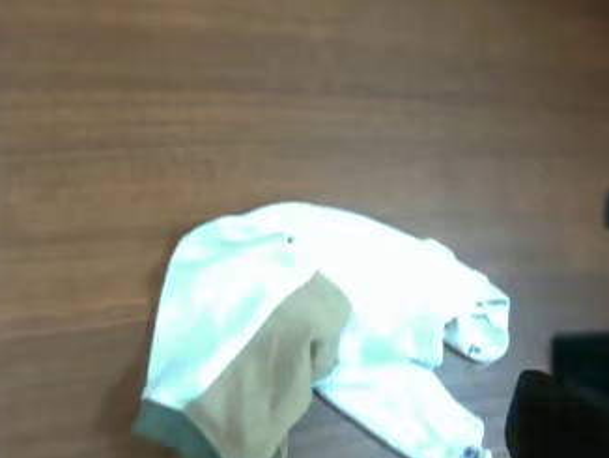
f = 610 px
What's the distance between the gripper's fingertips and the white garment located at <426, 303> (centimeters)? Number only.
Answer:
36.9
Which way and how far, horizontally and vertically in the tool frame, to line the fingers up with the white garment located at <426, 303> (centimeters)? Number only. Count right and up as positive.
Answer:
(14.6, -19.2)
